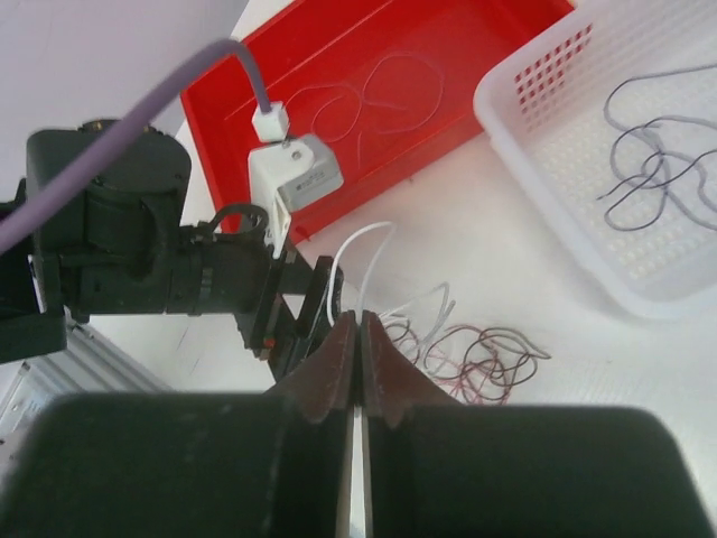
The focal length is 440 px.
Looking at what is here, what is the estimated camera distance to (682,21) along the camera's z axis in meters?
0.432

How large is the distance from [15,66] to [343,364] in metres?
0.709

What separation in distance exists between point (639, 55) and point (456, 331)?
343 millimetres

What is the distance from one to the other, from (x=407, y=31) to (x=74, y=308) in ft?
1.772

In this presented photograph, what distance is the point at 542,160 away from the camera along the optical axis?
0.477 meters

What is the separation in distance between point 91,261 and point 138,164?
6.0cm

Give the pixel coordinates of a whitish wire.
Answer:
(384,103)

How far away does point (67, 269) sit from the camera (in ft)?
0.739

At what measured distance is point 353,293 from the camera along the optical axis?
1.696 ft

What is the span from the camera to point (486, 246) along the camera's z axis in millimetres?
479

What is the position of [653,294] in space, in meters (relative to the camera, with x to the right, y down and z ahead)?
(0.280, 0.023, 0.412)

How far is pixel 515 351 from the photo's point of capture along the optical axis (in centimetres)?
43.8

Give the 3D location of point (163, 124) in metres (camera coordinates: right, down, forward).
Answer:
(-0.350, -0.257, 0.761)

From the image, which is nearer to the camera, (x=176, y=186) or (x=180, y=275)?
(x=176, y=186)

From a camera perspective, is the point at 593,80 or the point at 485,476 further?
the point at 593,80

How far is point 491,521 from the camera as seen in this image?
2.8cm

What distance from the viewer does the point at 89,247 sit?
0.224 metres

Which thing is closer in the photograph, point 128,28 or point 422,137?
point 422,137
